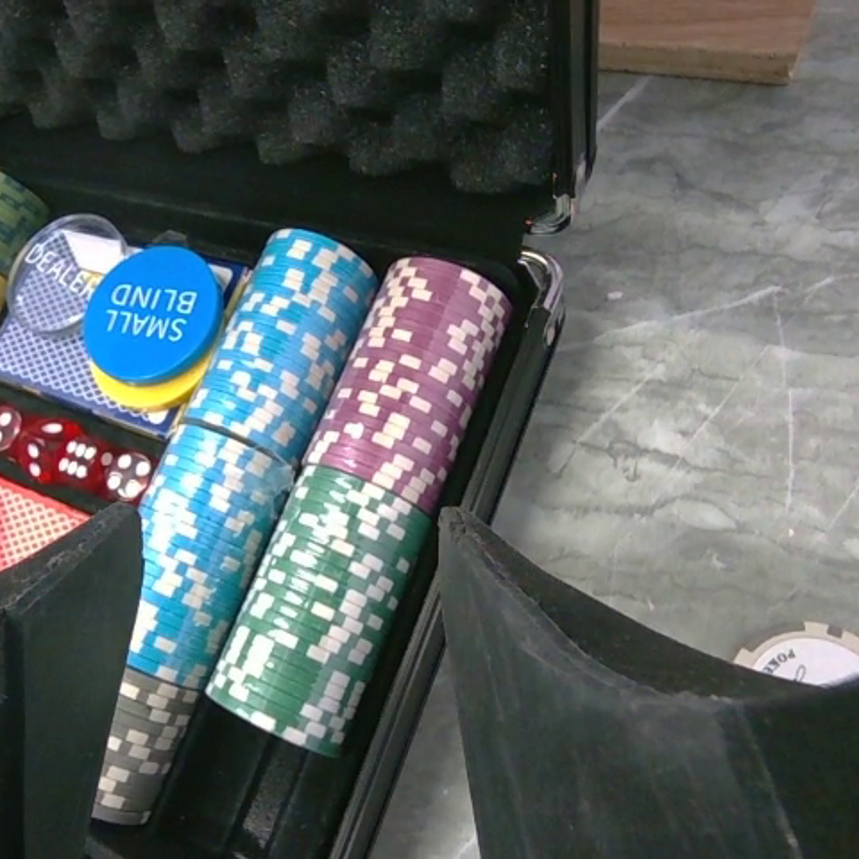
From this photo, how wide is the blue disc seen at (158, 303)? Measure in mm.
49
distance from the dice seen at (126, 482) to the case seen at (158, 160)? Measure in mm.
117
